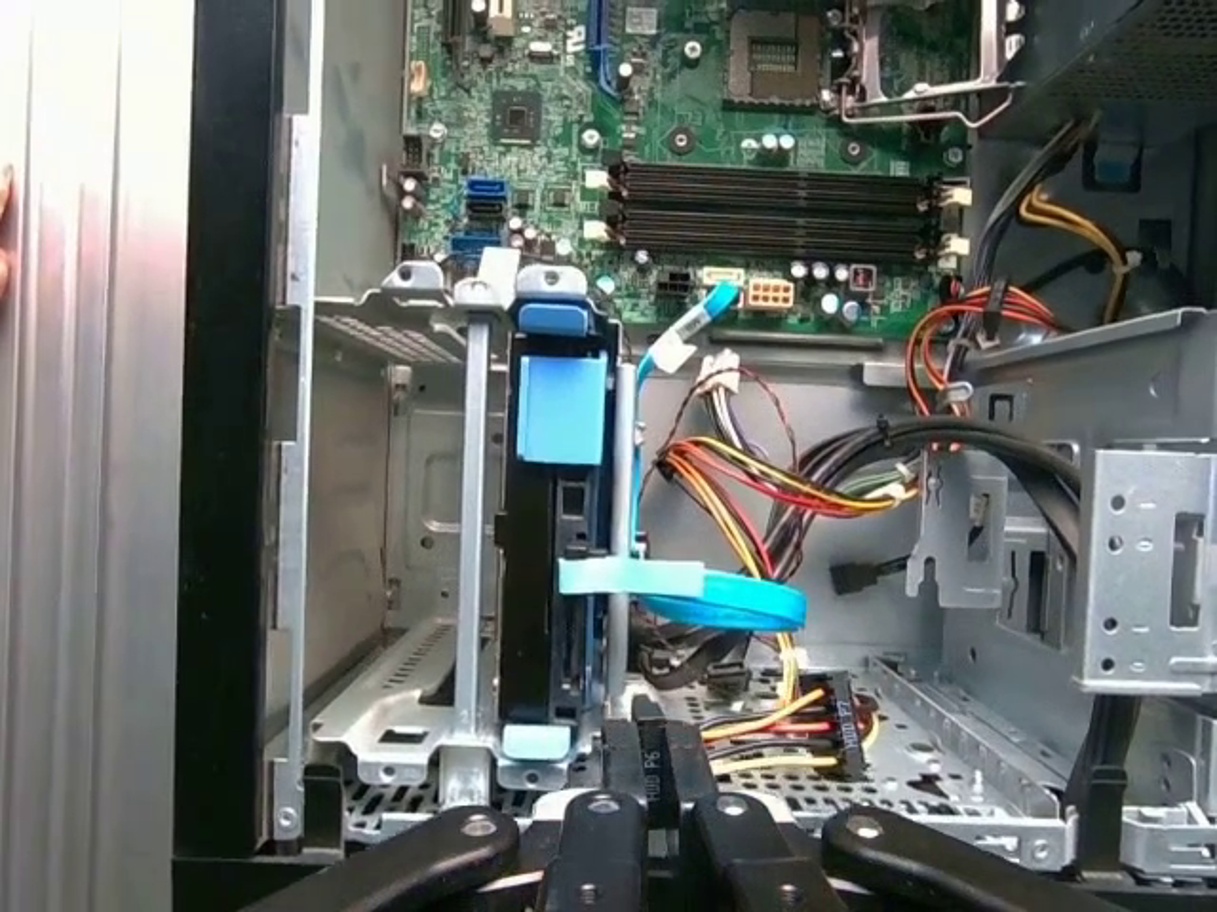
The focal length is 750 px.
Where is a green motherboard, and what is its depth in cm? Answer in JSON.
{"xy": [521, 95], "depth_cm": 32.8}
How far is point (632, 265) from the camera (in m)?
0.329
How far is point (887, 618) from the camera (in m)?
0.350
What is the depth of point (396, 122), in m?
0.321
